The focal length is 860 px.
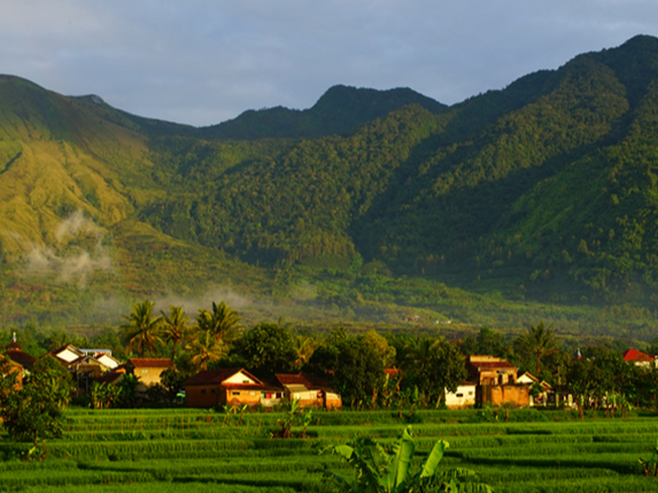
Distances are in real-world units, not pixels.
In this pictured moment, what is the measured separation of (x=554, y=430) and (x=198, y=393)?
98.5ft

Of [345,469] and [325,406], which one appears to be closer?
[345,469]

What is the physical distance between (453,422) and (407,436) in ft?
154

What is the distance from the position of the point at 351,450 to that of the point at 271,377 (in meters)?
63.0

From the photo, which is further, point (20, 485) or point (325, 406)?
point (325, 406)

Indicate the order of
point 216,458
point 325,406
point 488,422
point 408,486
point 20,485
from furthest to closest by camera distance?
point 325,406
point 488,422
point 216,458
point 20,485
point 408,486

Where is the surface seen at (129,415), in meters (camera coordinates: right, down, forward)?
(-13.35, 11.35, 58.24)

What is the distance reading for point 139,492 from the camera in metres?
29.3

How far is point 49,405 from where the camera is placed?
39.7 metres

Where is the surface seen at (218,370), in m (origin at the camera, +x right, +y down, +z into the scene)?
(-9.10, 10.33, 71.69)

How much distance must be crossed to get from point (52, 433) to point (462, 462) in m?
18.8

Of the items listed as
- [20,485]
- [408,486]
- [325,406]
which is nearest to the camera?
[408,486]

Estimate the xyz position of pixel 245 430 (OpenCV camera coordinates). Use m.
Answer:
(-4.82, 10.64, 49.89)

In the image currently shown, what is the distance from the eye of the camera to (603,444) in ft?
152

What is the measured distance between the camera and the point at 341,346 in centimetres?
7837

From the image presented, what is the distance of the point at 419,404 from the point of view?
79077 millimetres

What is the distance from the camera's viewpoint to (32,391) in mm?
40156

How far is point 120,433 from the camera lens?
4616 centimetres

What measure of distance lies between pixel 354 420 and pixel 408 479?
43545mm

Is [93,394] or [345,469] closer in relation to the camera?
[345,469]

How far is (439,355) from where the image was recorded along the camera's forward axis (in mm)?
79106

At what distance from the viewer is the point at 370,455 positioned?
16.6 metres

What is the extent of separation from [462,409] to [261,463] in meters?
41.4
